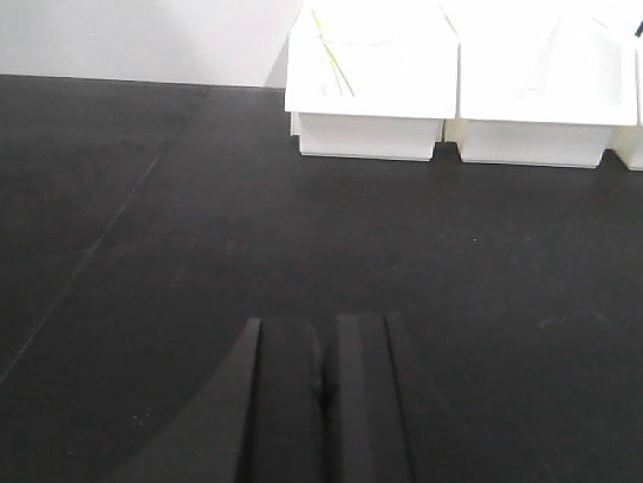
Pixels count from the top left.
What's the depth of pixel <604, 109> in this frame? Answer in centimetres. Roughly 51 centimetres from the viewpoint.
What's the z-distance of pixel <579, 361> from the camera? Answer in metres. Pixel <579, 361> sits about 0.34 metres away.
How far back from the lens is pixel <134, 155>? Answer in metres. About 0.56 metres from the camera.
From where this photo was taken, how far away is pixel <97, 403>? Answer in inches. The camera is 12 inches from pixel <97, 403>.
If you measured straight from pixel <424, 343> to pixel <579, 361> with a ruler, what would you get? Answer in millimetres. They're about 88 millimetres apart.
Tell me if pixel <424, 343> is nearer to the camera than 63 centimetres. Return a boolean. True
